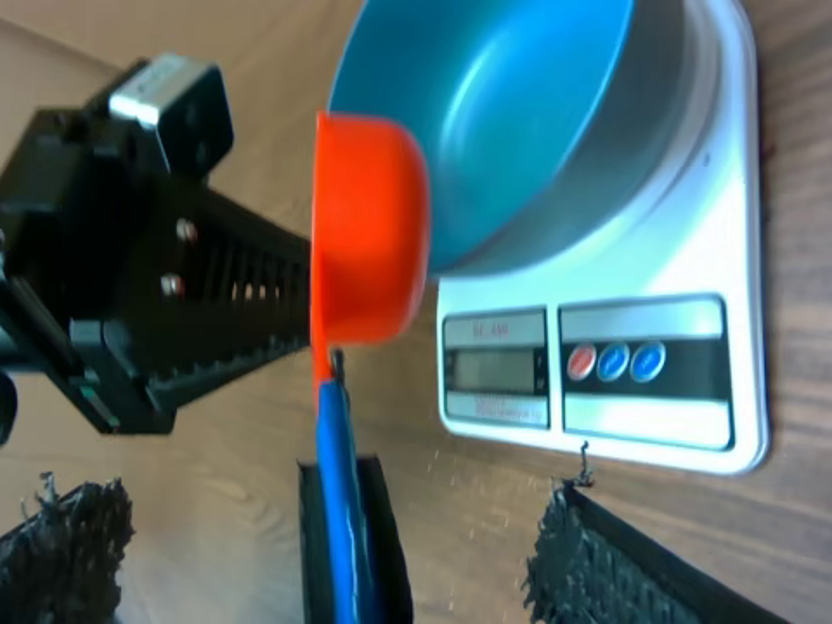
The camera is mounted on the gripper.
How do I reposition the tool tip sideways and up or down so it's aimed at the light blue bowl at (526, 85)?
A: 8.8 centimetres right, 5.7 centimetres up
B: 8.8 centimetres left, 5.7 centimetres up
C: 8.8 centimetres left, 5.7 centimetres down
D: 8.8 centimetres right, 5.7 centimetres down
A
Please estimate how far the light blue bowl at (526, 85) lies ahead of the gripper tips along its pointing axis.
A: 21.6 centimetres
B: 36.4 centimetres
A
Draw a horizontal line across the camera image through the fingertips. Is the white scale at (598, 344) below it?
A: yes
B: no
B
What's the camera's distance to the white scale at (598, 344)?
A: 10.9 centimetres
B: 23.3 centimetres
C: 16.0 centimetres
B
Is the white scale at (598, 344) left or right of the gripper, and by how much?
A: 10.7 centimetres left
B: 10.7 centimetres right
B
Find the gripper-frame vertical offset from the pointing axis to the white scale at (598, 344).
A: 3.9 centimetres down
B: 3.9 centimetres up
A
